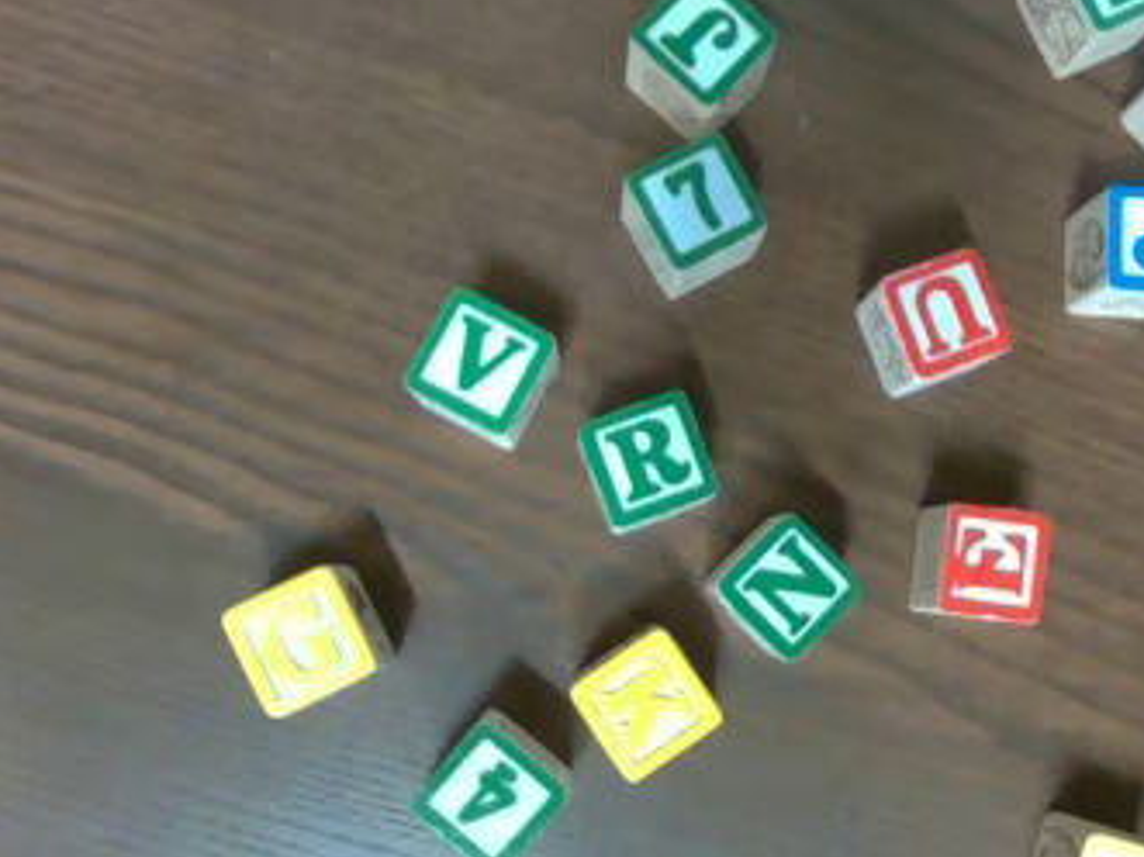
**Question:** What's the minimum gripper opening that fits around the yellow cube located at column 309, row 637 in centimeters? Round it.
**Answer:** About 3 centimetres

